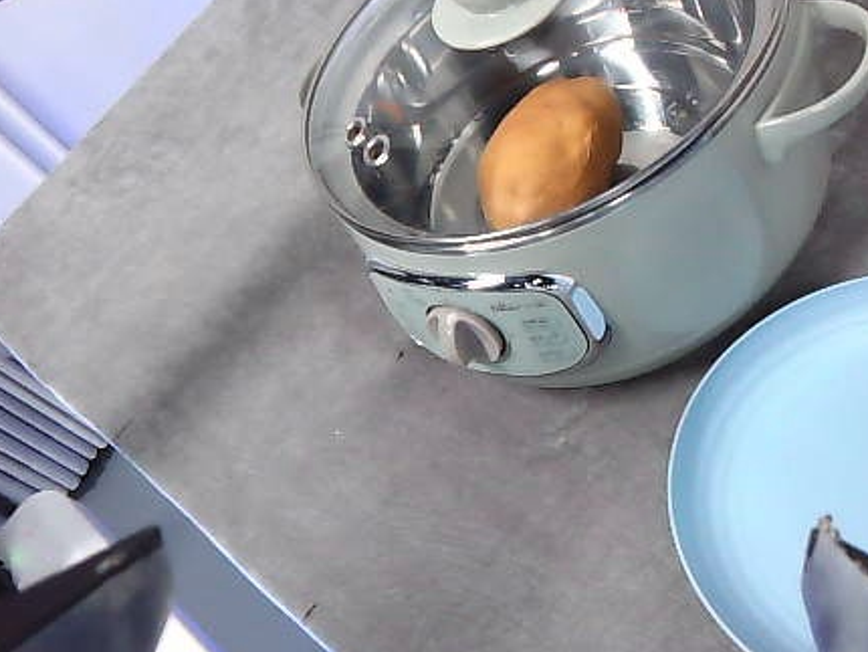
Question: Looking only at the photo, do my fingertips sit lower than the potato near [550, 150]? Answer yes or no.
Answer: Yes.

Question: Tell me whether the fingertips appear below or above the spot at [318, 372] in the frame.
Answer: In the frame, the fingertips are below the spot at [318, 372].

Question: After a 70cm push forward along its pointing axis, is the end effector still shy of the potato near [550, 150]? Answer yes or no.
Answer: No.

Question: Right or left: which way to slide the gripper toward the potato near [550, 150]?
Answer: Right for the potato near [550, 150].

